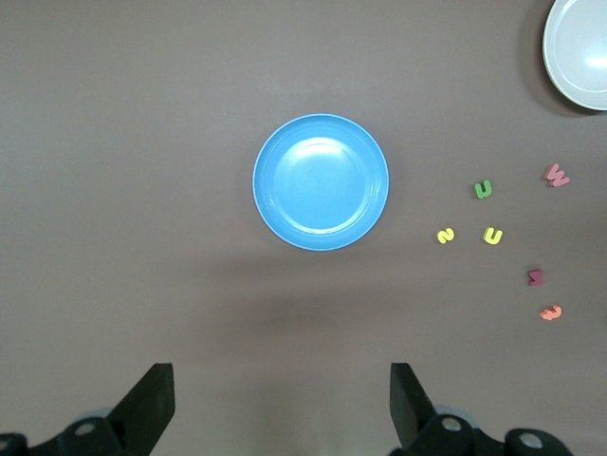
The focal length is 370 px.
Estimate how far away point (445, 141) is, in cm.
54.7
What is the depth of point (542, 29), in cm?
52.1
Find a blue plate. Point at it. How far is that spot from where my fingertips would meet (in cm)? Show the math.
Where the fingertips would meet: pixel (283, 371), depth ≈ 16.4 cm
Blue plate: pixel (321, 168), depth ≈ 54.7 cm
Ahead = object depth - fingertip depth = 54.7 - 16.4 = 38.3 cm
Right of the fingertips ≈ 3.2 cm
Down from the fingertips ≈ -15.7 cm
Distance = sqrt(ahead^2 + right^2 + down^2) = sqrt(38.3^2 + 3.2^2 + (-15.7)^2) = 41.5 cm
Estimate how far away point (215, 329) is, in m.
0.60
